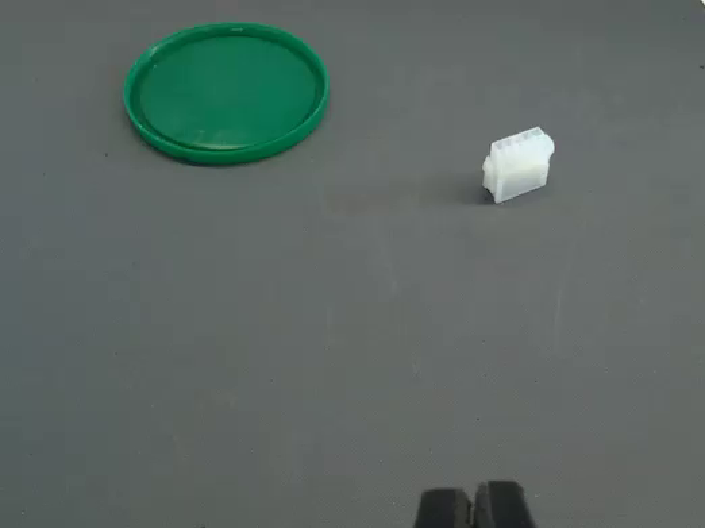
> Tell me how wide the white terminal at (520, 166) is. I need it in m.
Just about 0.031 metres.
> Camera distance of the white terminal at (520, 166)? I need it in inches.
It's roughly 13.1 inches from the lens.
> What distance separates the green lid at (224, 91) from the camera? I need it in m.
Estimated at 0.366 metres.
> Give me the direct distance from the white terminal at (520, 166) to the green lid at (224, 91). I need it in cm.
Around 13.8 centimetres.
